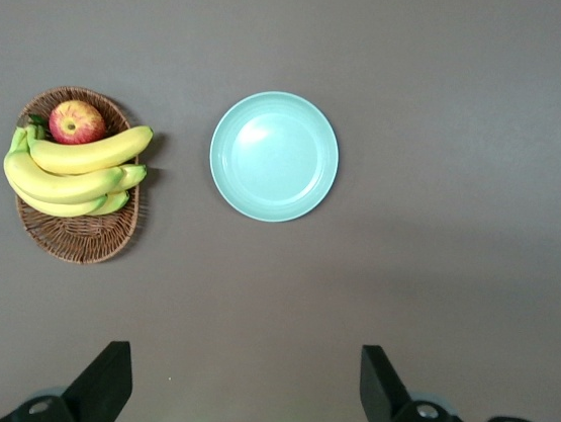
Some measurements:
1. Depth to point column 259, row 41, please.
Somewhere near 61.1 centimetres.
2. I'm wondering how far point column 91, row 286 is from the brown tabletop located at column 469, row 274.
Looks like 65.0 centimetres.
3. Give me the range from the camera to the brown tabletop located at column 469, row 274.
Estimated at 65.4 centimetres.
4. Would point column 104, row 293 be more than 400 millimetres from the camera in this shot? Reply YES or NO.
YES
